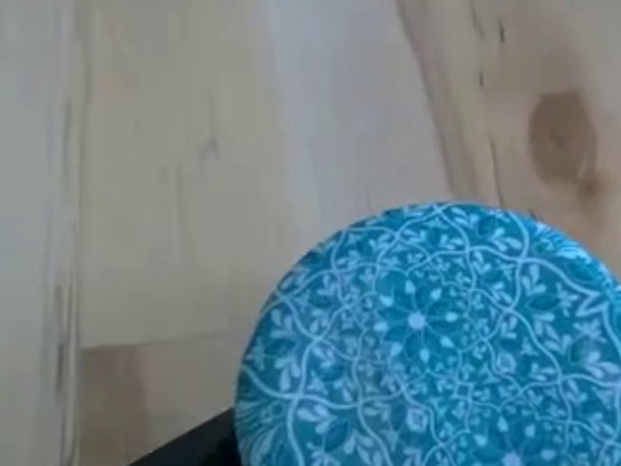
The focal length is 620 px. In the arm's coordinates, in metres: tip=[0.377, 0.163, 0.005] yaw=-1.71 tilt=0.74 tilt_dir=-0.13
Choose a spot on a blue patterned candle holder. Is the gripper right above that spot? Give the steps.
Blue patterned candle holder: pixel (454, 402)
Going straight down, the gripper lands at: (452, 433)
Gap right in the image ≈ -0.002 m
Gap up in the image ≈ -0.004 m
Image right, in the arm's axes = (cos(yaw), sin(yaw)) = (cos(-1.71), sin(-1.71)) = (-0.139, -0.990)
Image up, in the arm's axes = (-sin(yaw), cos(yaw)) = (0.990, -0.139)
Move = gap right * image right + gap up * image up = -0.002 * (-0.139, -0.990) + (-0.004) * (0.990, -0.139) = (-0.004, 0.003) m
Target = tip + move = (0.377, 0.163) + (-0.004, 0.003) = (0.373, 0.166) m
Length of the move = sqrt((-0.004)^2 + 0.003^2) = 0.005 m
Lined up (within 0.02 m)? 0.005 < 0.02, so yes
